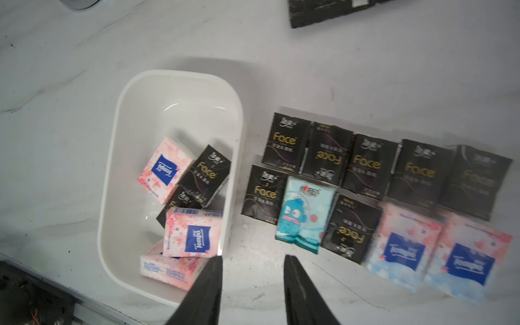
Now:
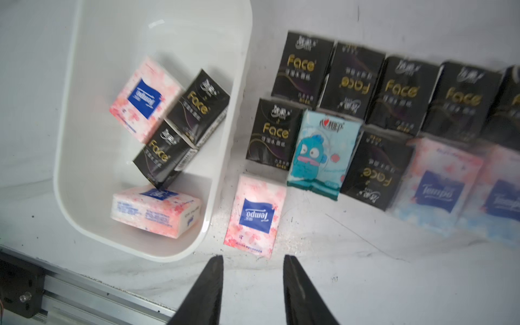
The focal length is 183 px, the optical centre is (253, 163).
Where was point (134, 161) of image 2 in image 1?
[157, 218]
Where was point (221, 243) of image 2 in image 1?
hidden
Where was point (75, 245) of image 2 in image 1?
[102, 280]
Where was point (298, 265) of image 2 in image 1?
on the gripper
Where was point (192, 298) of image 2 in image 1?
on the gripper
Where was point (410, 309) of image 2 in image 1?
hidden
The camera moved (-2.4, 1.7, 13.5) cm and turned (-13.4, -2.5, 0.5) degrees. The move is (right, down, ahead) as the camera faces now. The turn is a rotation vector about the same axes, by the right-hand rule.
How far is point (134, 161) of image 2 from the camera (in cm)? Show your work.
Same point in image 1: (157, 218)
Lens distortion: small
Corrected for the turn = (157, 218) rotated by (13.4, 2.5, -0.5) degrees = (171, 174)
Disparity in x = 171 - 134 = 37 px
Pixels from centre = 171 - 253 = -82 px
Depth = (focal length · move right - pixels from centre · move ahead) / disparity = (183 · (-2.4) - (-82) · 13.5) / 37 = (-439.2 - (-1107)) / 37 = 667.8 / 37 = 18.0 cm
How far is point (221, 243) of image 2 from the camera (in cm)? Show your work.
Same point in image 1: hidden, so can't triangulate
Estimated depth ≈ 17.2 cm
